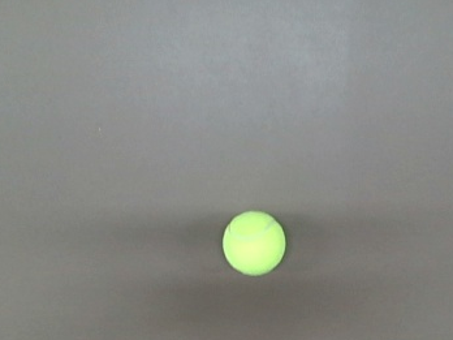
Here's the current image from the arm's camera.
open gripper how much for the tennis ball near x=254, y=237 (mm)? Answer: 62 mm
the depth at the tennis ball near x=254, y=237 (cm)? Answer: 49.6 cm
